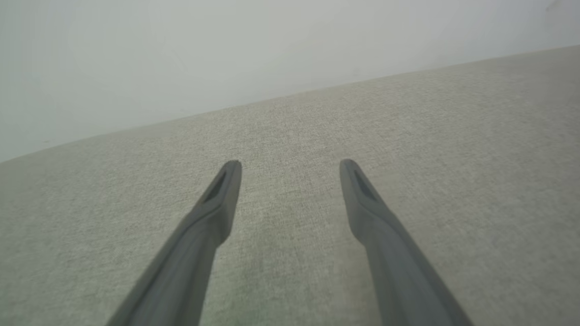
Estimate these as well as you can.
**Question:** Can you tell if the white wall near (230, 41) is closer to the camera than pixel (133, 236)?
**Answer:** no

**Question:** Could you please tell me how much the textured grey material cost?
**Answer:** Sorry, I can't tell its price from the photo.

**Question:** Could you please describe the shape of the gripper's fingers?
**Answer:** They are long and slanted, narrowing towards rounded tips.

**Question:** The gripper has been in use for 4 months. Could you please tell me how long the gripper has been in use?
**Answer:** The gripper has been in use for 4 months.

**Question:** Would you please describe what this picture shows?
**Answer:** Two grey gripper fingers reach in from the bottom over a plain, textured grey surface, with a pale, whitish area behind it.

